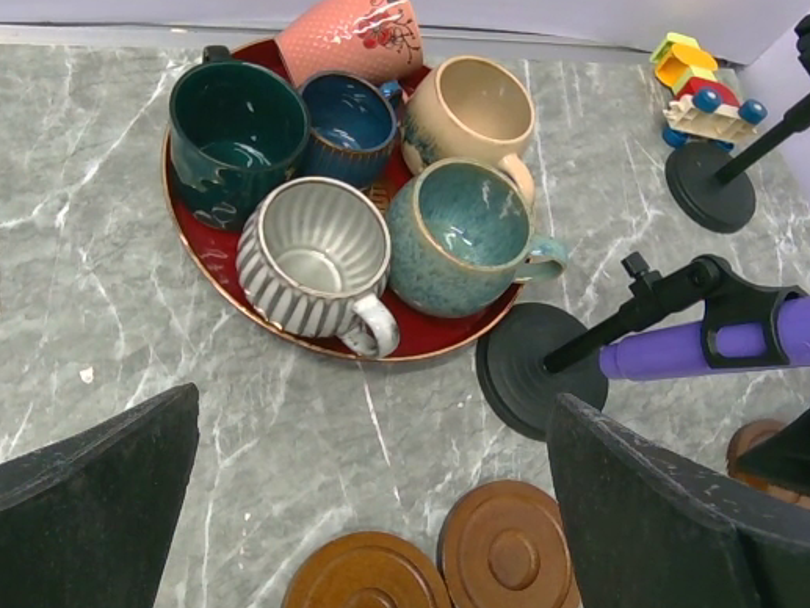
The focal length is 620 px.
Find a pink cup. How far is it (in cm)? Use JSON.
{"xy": [361, 30], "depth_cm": 46.1}
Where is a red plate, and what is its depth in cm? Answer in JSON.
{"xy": [426, 336], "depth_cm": 46.6}
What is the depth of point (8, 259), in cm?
39.7
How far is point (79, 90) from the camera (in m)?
0.461
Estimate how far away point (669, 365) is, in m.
0.370
